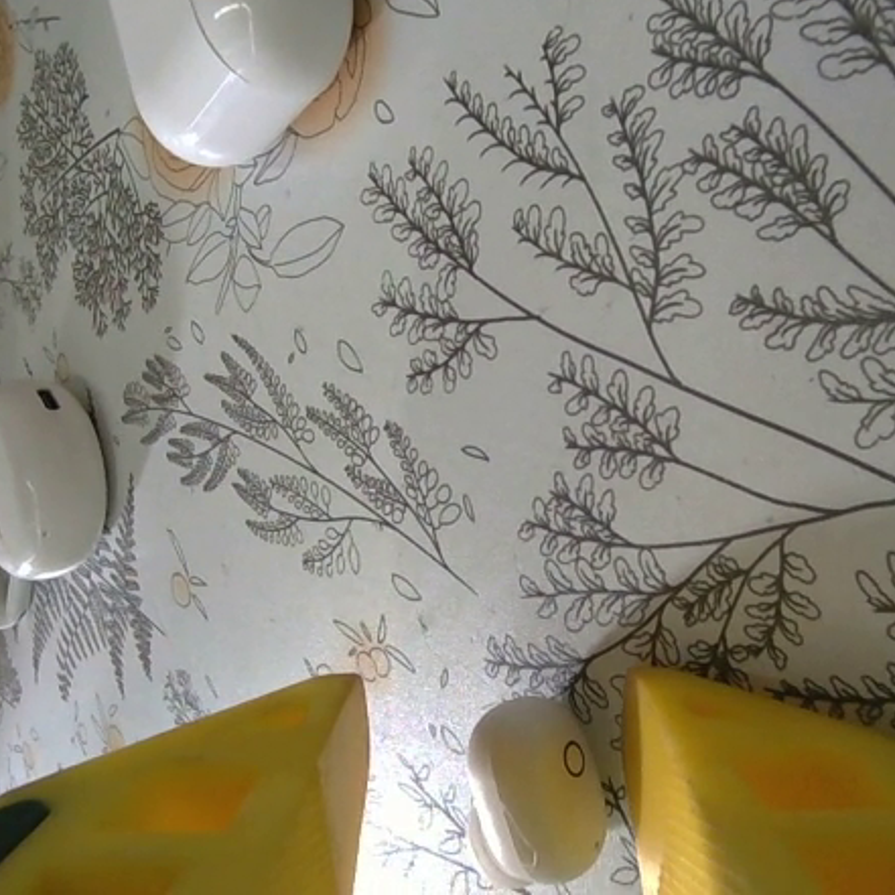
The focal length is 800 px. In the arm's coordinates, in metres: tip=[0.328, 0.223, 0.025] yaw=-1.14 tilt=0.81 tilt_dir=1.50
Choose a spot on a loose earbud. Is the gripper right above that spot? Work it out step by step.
Loose earbud: at (532, 784)
Going straight down, the gripper lands at: (534, 689)
Gap right in the picture: about 0.004 m
Gap up in the picture: about -0.008 m
Picture right, in the arm's axes = (cos(yaw), sin(yaw)) = (cos(-1.14), sin(-1.14)) = (0.418, -0.909)
Picture up, in the arm's axes = (-sin(yaw), cos(yaw)) = (0.909, 0.418)
Move = gap right * picture right + gap up * picture up = 0.004 * (0.418, -0.909) + (-0.008) * (0.909, 0.418) = (-0.006, -0.007) m
Target = tip + move = (0.328, 0.223) + (-0.006, -0.007) = (0.322, 0.216) m
Length of the move = sqrt((-0.006)^2 + (-0.007)^2) = 0.009 m
Lined up (within 0.02 m)? 0.009 < 0.02, so yes
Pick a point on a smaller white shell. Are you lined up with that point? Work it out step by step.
Smaller white shell: at (35, 479)
Going straight down, the gripper lands at: (534, 689)
Gap right in the picture: about -0.136 m
Gap up in the picture: about 0.014 m
Picture right, in the arm's axes = (cos(yaw), sin(yaw)) = (cos(-1.14), sin(-1.14)) = (0.418, -0.909)
Picture up, in the arm's axes = (-sin(yaw), cos(yaw)) = (0.909, 0.418)
Move = gap right * picture right + gap up * picture up = -0.136 * (0.418, -0.909) + 0.014 * (0.909, 0.418) = (-0.044, 0.129) m
Target = tip + move = (0.328, 0.223) + (-0.044, 0.129) = (0.284, 0.352) m
Length of the move = sqrt((-0.044)^2 + 0.129^2) = 0.136 m
Lined up (within 0.02 m)? 0.136 >= 0.02, so no
